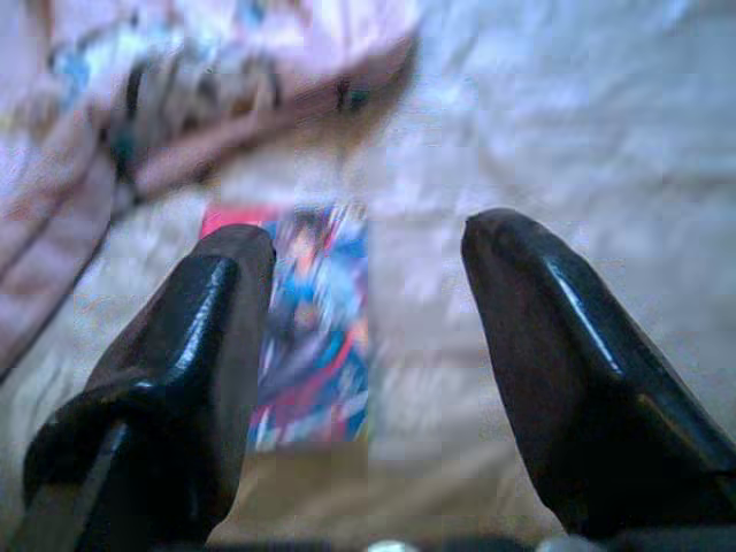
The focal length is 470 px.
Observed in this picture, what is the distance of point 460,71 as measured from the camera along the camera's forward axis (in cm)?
53.4

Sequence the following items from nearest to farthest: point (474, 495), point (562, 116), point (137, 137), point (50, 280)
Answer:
point (474, 495) → point (50, 280) → point (137, 137) → point (562, 116)

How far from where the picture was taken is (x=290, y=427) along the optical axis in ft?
1.013

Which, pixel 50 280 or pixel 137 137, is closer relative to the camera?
pixel 50 280

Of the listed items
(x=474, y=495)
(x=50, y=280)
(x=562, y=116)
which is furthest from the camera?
(x=562, y=116)

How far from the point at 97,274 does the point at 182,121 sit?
6.47 inches

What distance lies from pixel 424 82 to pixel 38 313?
440mm

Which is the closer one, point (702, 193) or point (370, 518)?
point (370, 518)

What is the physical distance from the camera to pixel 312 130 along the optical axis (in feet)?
1.582

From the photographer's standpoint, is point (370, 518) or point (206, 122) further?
point (206, 122)

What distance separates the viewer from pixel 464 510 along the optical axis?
310 millimetres

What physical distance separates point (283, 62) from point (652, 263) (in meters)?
0.387

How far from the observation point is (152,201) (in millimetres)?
431

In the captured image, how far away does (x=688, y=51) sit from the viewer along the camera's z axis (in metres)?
0.543

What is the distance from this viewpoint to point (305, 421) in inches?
12.21

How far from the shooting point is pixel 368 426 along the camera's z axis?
321mm

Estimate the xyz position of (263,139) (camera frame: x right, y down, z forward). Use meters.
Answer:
(-0.103, -0.135, 0.474)

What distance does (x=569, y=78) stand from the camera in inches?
20.56

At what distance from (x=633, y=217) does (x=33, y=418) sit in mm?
509

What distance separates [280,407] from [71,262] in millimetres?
218

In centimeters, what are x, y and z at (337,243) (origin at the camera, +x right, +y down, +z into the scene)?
(-2.2, -2.3, 39.3)

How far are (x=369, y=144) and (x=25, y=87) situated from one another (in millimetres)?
369

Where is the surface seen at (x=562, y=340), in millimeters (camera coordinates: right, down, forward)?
(27, 10, 63)
